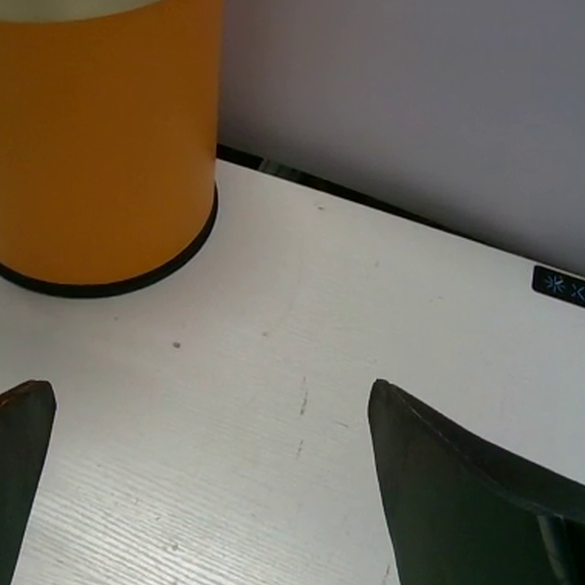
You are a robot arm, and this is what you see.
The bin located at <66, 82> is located 26.7 cm from the end effector's fingertips.
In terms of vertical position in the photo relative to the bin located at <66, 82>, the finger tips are further down.
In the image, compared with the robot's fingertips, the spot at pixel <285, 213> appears higher.
